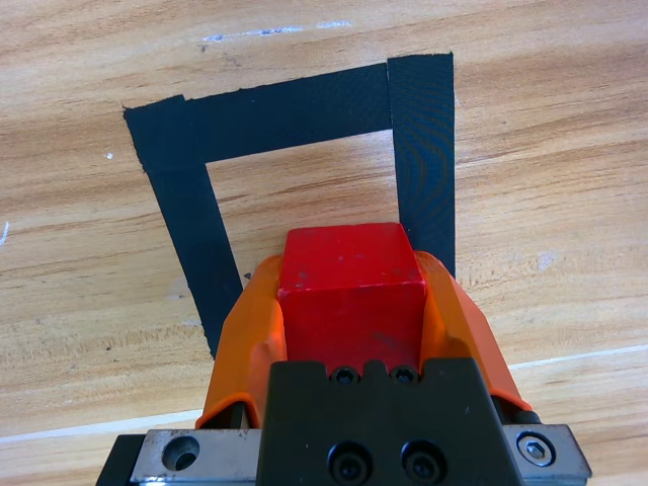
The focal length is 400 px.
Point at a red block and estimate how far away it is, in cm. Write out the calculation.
Pixel: (351, 286)
Opposite edges: (281, 303), (424, 294)
Size in pixels = √((424 - 281)² + (303 - 294)²) = 143 px
Actual size ≈ 4.0 cm
Depth = focal length · actual size / size in pixels = 400 · 4.0 / 143 = 11.2 cm
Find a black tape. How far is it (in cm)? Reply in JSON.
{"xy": [178, 134], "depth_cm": 12.7}
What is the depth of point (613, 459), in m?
0.207
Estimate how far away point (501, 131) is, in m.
0.130
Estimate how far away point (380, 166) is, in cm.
13.4
